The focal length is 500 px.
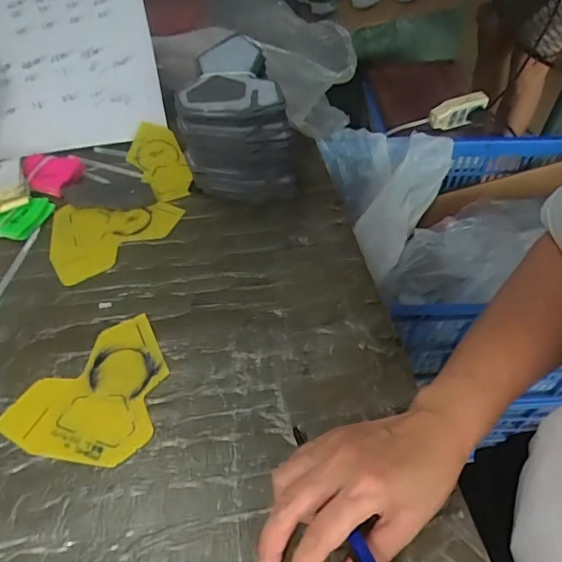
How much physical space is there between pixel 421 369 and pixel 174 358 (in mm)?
529

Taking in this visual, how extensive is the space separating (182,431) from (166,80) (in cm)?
43.5

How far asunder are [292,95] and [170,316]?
0.309 metres

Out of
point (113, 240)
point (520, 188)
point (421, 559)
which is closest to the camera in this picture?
point (421, 559)

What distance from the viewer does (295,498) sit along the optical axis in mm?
295

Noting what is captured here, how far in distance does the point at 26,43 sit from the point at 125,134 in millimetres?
140

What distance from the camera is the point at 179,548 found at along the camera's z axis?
319 mm

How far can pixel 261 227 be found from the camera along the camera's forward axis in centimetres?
50.9

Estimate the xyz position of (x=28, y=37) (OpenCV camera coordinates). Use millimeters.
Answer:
(-286, -275, 561)

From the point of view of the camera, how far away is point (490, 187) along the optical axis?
0.981m

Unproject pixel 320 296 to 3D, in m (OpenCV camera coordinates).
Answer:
(0.036, 0.014, 0.450)

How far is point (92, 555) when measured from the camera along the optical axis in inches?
12.39

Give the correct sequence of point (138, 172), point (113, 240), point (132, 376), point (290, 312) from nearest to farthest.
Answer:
1. point (132, 376)
2. point (290, 312)
3. point (113, 240)
4. point (138, 172)

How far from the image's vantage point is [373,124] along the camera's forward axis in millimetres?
1412

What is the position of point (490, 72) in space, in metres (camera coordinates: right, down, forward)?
(0.609, -0.606, 1.442)

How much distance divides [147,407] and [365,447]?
17.2cm

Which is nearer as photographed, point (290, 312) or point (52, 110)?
point (290, 312)

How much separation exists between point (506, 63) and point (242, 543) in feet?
5.052

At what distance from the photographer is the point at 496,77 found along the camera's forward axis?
1455 mm

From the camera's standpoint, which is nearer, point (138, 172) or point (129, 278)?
point (129, 278)

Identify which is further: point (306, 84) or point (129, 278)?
point (306, 84)

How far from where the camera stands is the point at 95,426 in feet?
1.207

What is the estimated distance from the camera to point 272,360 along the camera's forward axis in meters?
0.409
